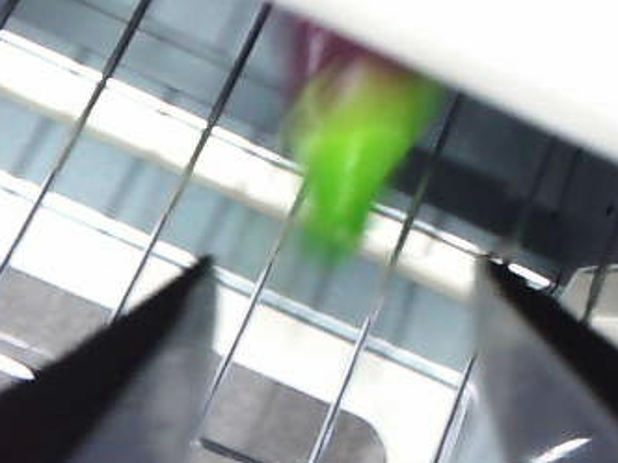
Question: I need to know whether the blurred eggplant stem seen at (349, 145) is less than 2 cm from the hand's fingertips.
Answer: no

